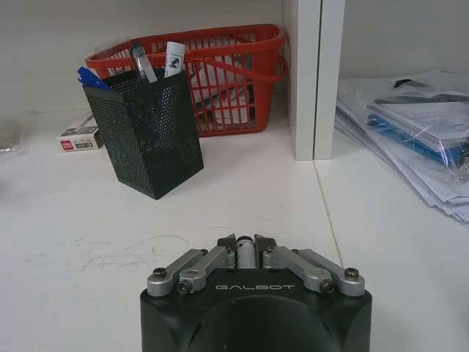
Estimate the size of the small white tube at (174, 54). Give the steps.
Physical size ≈ 2.7 cm
Opposite edges: (173, 74), (176, 42)
Apparent size = √((176 − 173)² + (74 − 42)²) = 32 px
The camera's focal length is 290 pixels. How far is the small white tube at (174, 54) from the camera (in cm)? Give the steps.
Depth = focal length × physical size ÷ apparent size = 290 × 2.7 ÷ 32 = 24.5 cm
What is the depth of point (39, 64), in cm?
52.5
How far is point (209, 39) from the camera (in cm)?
46.6
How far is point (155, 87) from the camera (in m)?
0.249
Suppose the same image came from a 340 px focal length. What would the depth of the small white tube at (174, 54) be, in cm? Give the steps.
Depth = focal length × physical size ÷ apparent size = 340 × 2.7 ÷ 32 = 28.7 cm
